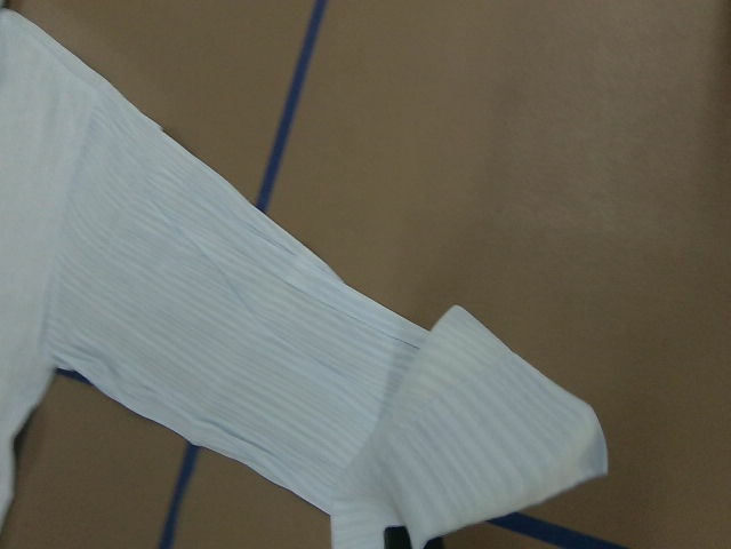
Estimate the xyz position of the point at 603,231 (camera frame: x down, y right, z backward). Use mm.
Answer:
(-23, 131, -293)

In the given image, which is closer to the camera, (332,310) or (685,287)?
(685,287)

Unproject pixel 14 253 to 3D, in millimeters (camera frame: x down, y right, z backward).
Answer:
(-15, -267, -399)

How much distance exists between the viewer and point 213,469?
0.32m

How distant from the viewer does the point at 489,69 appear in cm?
33.3

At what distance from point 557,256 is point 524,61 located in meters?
0.13

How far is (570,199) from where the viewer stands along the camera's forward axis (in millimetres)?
302

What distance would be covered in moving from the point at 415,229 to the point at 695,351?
0.16 m

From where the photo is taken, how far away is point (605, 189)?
0.976 feet

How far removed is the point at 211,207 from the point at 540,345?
0.767 ft

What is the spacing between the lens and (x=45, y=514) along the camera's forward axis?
34.9 centimetres

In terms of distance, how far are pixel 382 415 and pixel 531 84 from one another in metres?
0.22

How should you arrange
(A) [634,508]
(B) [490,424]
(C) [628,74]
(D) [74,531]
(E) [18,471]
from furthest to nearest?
1. (E) [18,471]
2. (D) [74,531]
3. (C) [628,74]
4. (A) [634,508]
5. (B) [490,424]

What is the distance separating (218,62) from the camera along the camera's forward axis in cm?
39.5

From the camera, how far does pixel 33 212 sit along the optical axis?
40.0cm

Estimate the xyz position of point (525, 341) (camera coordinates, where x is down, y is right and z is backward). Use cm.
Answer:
(3.8, 8.8, -29.1)

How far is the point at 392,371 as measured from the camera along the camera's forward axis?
306mm

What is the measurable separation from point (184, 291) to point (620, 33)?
31.9 cm

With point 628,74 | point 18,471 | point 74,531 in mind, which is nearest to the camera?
point 628,74

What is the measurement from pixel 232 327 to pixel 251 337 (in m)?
0.02

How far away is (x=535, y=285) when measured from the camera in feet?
0.97

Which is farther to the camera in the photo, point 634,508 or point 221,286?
point 221,286
